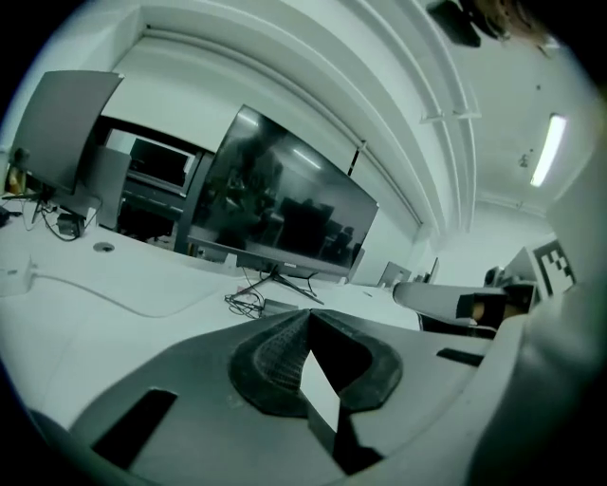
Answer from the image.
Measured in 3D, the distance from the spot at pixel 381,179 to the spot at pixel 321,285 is 1110 mm.
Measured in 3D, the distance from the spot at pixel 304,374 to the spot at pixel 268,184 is 422 mm.
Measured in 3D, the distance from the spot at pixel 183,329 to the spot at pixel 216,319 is 72 mm.
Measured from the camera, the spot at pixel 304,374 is 204 mm away.
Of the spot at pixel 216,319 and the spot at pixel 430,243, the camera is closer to the spot at pixel 216,319.
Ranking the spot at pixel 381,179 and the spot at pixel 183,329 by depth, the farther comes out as the spot at pixel 381,179.
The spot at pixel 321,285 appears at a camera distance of 689 mm.
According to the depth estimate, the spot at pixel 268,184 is 346 mm from the camera.
